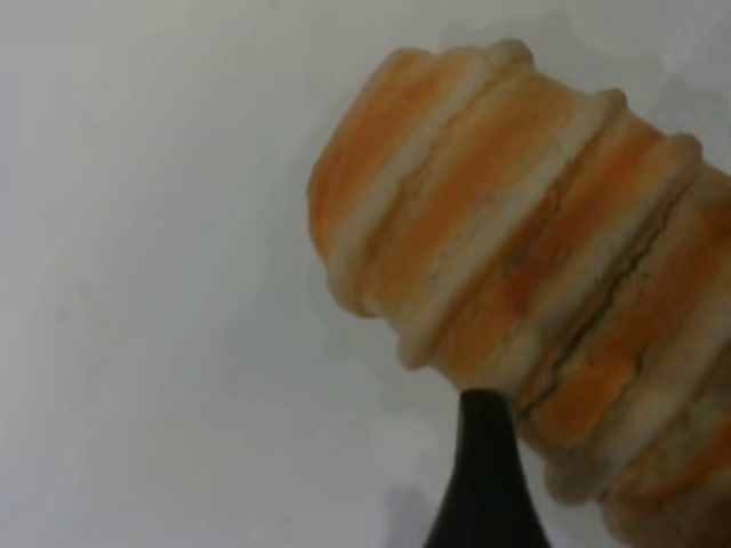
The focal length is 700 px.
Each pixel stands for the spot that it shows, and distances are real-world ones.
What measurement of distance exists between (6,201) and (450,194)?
15.9 centimetres

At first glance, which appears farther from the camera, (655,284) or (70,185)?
(70,185)

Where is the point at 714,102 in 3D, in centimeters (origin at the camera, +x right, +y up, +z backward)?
(6.9, 3.6, -14.2)

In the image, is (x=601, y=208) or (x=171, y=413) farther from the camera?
(x=171, y=413)

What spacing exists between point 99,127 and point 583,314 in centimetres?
15.3

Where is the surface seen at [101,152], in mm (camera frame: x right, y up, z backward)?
(-79, 38, -205)

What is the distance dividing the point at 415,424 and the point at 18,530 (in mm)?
136

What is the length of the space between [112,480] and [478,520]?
148mm

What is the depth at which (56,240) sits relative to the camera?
21.2cm

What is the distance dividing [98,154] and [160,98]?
0.026 m

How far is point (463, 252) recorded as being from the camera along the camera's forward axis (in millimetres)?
122

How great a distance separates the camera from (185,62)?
193 mm

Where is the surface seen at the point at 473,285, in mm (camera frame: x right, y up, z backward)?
(17, -1, -122)

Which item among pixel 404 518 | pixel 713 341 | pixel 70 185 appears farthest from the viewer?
pixel 70 185

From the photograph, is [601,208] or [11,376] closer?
[601,208]

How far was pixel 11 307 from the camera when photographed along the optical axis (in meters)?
0.219

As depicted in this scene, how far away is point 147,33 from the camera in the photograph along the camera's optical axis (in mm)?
198

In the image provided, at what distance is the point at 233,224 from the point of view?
0.187 meters

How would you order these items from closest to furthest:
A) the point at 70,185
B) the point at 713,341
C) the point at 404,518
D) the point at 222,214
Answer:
the point at 713,341, the point at 404,518, the point at 222,214, the point at 70,185

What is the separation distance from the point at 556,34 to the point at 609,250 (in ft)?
0.205

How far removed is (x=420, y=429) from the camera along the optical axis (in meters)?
0.166

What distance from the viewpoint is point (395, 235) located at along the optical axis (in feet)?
0.427

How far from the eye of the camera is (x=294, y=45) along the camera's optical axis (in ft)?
0.590
